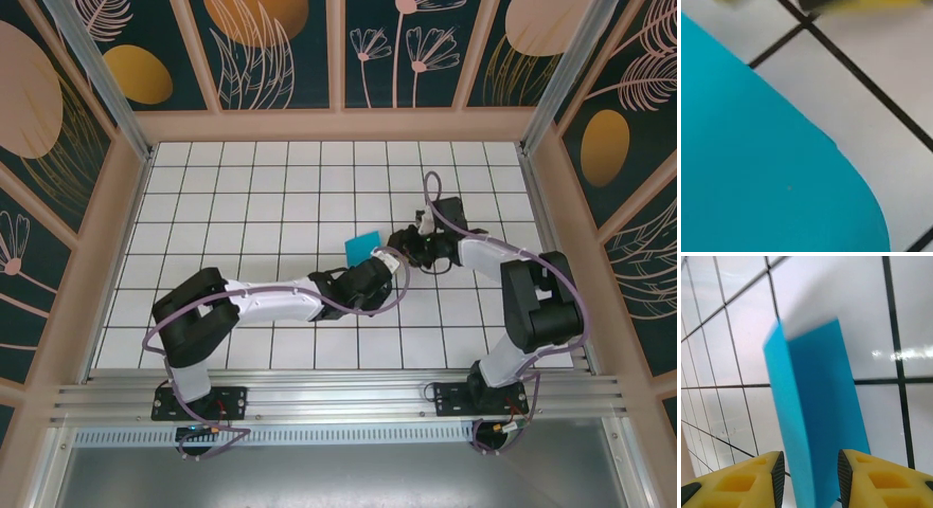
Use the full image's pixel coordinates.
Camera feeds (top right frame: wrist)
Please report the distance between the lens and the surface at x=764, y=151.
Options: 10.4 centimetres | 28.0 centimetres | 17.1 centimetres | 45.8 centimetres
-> 17.1 centimetres
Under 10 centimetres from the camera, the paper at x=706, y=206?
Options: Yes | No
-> No
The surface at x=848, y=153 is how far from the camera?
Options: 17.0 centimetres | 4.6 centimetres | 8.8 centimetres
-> 17.0 centimetres
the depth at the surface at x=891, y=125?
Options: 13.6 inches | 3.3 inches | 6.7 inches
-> 6.7 inches
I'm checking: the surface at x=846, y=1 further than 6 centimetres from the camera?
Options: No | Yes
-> Yes
